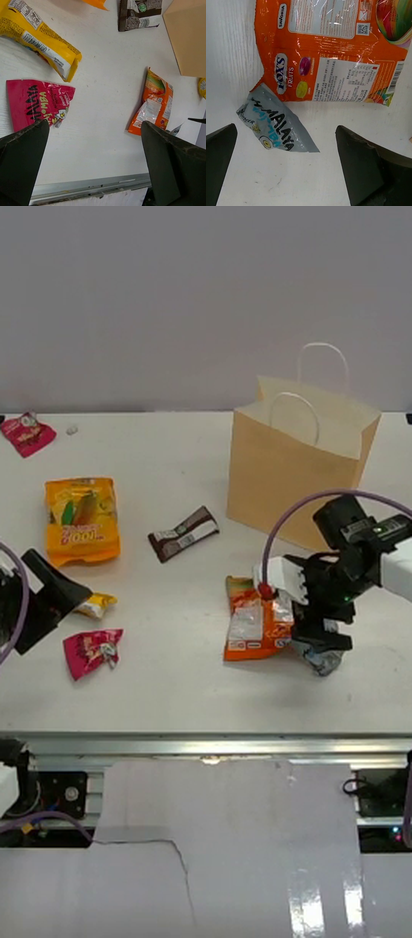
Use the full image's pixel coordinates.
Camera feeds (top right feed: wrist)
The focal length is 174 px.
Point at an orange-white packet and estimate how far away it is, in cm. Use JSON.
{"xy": [336, 53], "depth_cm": 16.0}
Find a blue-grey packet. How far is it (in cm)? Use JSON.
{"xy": [272, 126], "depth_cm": 18.1}
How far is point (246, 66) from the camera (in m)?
0.201
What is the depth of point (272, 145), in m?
0.191
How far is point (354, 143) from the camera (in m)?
0.106
